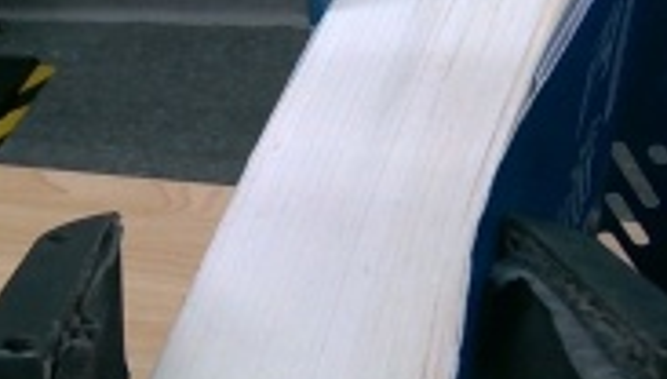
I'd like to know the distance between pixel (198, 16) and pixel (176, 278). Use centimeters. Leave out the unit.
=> 128.6
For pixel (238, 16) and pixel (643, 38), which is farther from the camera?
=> pixel (238, 16)
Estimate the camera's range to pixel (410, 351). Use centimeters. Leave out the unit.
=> 7.9
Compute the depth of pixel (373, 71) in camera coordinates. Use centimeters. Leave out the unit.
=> 10.1
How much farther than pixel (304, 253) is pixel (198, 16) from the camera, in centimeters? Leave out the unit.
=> 151.9
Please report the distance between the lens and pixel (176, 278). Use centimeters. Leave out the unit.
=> 41.0
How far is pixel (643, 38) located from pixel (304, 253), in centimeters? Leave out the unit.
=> 15.7
